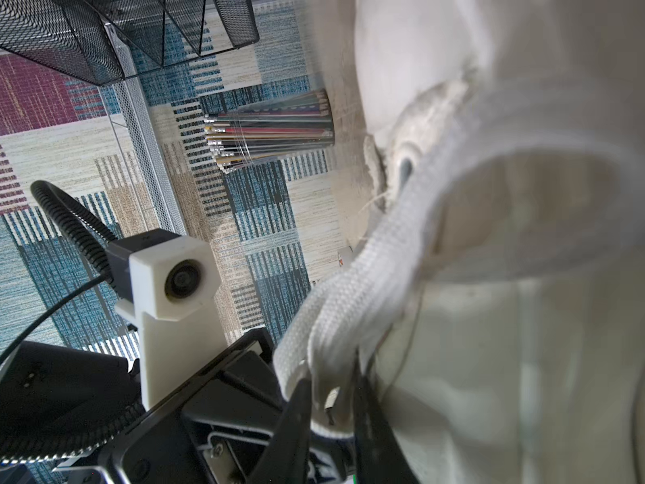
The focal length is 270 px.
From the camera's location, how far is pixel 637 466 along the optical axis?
77mm

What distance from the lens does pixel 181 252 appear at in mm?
132

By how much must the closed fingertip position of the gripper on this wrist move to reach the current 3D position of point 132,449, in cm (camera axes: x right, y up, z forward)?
(-8.5, -3.5, 2.9)

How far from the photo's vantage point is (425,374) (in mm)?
75

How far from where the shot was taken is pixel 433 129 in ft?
0.18

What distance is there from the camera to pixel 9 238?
2.055ft

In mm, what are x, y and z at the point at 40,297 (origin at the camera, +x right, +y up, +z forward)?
(-655, -120, 662)

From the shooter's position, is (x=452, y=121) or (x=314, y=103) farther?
(x=314, y=103)

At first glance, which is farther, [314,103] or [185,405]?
[314,103]

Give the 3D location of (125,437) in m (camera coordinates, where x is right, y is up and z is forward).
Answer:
(-0.092, -0.085, 0.132)

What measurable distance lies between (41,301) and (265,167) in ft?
1.96

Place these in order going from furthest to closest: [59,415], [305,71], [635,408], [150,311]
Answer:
[305,71] > [59,415] > [150,311] > [635,408]

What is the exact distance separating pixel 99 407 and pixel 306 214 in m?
0.55

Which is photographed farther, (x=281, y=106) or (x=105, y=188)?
(x=105, y=188)

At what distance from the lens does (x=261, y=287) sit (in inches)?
28.67

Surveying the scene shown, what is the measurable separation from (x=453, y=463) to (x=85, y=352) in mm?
222

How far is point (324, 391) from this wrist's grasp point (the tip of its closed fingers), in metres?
0.01

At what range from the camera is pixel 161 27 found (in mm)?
484

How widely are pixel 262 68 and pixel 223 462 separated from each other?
2.198 feet

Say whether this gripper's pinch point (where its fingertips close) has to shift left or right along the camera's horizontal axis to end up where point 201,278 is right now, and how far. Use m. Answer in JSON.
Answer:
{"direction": "left", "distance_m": 0.066}

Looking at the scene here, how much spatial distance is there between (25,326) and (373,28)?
96.6 centimetres

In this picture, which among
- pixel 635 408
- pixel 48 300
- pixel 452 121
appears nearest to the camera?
pixel 452 121

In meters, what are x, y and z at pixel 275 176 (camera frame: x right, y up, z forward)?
(-0.114, 0.150, 0.666)

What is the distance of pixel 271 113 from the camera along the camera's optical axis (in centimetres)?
40.8

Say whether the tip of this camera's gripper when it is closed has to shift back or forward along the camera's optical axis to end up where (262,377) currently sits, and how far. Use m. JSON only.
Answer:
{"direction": "forward", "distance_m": 0.056}

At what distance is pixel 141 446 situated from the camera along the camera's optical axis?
0.412ft

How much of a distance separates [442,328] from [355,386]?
0.04m
